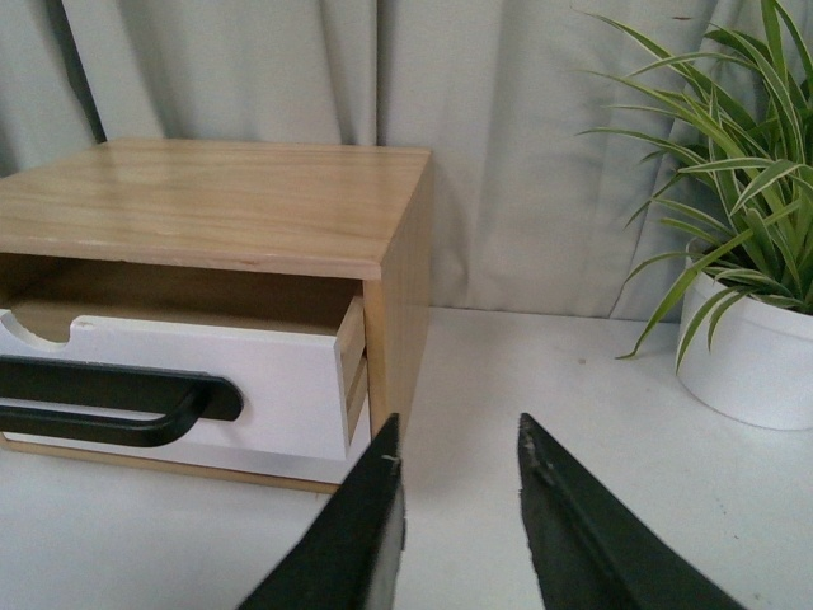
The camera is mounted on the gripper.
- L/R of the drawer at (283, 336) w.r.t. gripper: left
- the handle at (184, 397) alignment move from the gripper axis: 12 centimeters to the left / 10 centimeters down
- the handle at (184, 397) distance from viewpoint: 26 centimeters
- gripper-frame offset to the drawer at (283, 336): 7 centimeters to the left / 7 centimeters down / 13 centimeters forward
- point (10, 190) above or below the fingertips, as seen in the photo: above
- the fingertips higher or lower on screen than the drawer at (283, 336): lower
